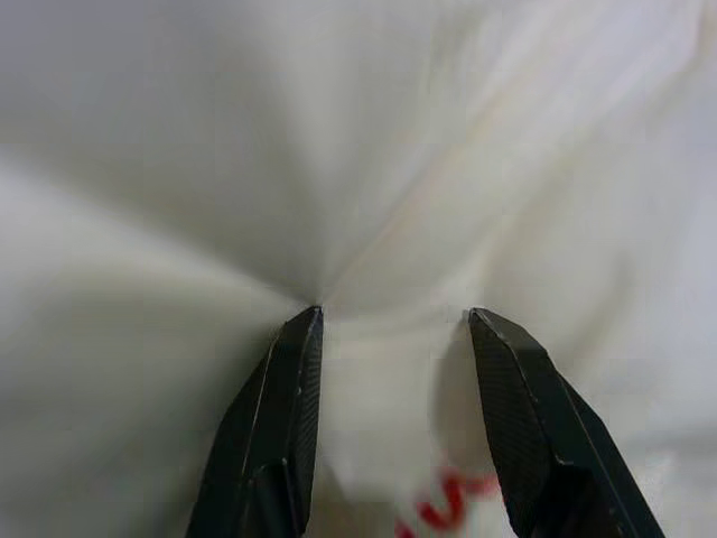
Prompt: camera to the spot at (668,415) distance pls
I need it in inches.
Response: 4.1 in

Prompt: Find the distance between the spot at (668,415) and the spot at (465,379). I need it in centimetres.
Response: 4.6 cm

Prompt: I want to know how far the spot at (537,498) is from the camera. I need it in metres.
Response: 0.072 m

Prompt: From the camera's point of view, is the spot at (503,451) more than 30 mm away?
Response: yes

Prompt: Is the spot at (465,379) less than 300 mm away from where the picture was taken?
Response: yes

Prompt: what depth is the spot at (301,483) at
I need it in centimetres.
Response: 7.5 cm

